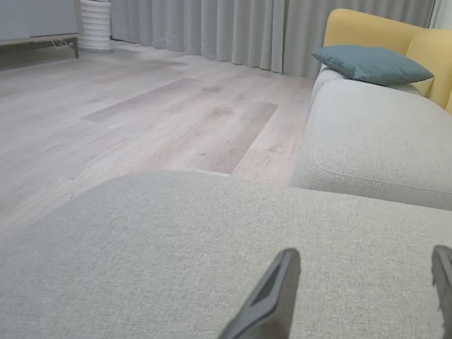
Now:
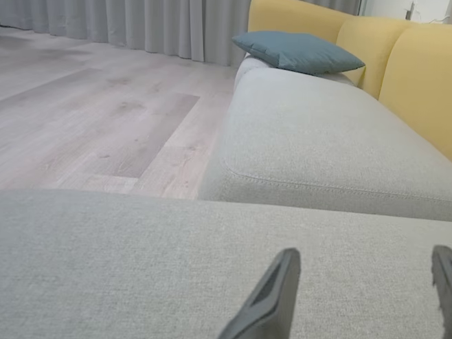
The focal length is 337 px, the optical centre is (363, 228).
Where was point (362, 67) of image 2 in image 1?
[431, 78]
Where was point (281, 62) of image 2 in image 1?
[356, 74]
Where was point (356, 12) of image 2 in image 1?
[427, 24]
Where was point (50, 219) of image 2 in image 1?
[202, 192]
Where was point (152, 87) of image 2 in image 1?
[238, 95]
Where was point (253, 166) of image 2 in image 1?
[338, 164]
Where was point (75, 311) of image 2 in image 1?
[234, 251]
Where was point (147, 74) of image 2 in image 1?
[234, 84]
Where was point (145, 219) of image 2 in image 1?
[267, 197]
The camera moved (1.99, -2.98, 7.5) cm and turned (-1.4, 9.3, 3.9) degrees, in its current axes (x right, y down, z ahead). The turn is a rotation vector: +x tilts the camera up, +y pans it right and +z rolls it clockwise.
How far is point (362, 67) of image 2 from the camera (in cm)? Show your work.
In image 1: (431, 78)
Lens distortion: small
Corrected for the turn = (431, 78) rotated by (1.4, -9.3, -3.9) degrees = (365, 68)
Parallax in x = 365 - 362 = 3 px, too small to triangulate
Depth ≈ 172.0 cm
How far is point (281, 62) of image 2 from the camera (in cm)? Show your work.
In image 1: (356, 74)
Lens distortion: small
Corrected for the turn = (356, 74) rotated by (1.4, -9.3, -3.9) degrees = (289, 64)
Parallax in x = 289 - 281 = 8 px, too small to triangulate
Depth ≈ 144.3 cm
